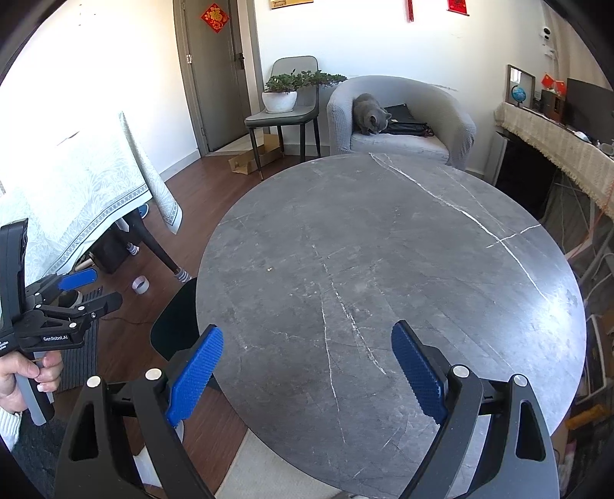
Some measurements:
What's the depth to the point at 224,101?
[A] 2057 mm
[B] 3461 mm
A
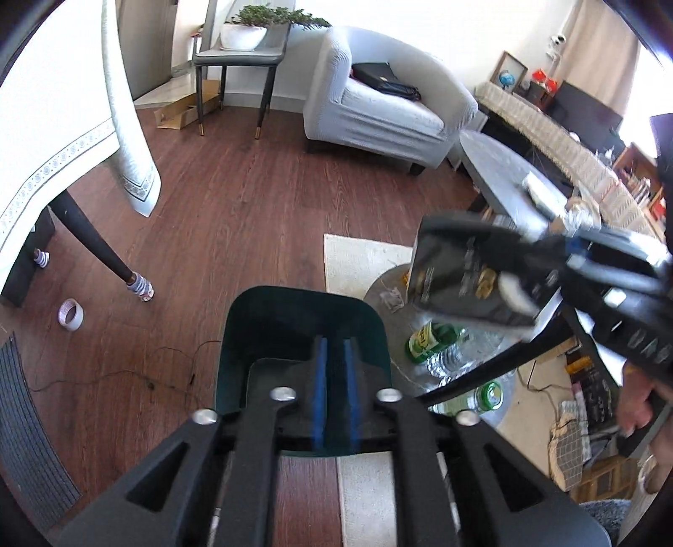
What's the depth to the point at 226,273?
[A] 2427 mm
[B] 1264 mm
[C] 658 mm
C
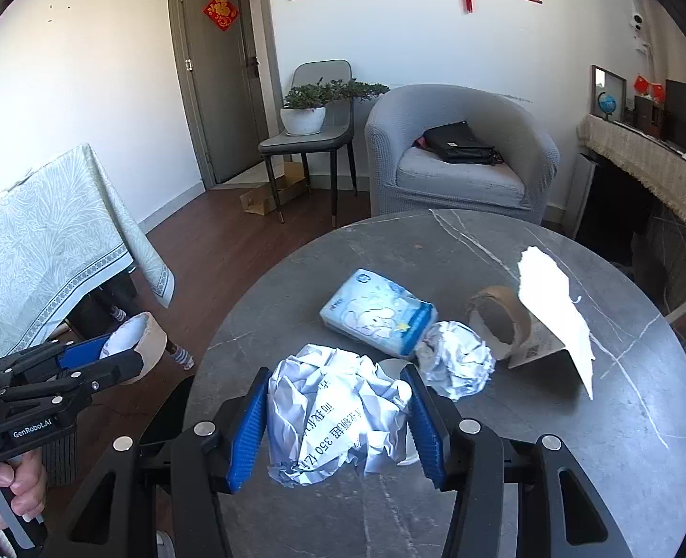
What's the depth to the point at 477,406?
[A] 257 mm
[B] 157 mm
B
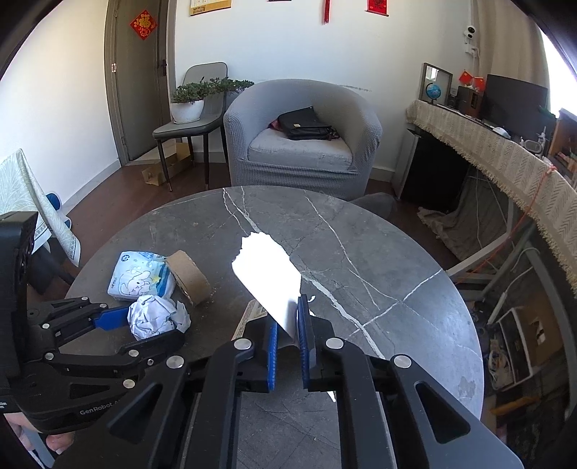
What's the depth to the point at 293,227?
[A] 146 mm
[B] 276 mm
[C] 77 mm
B
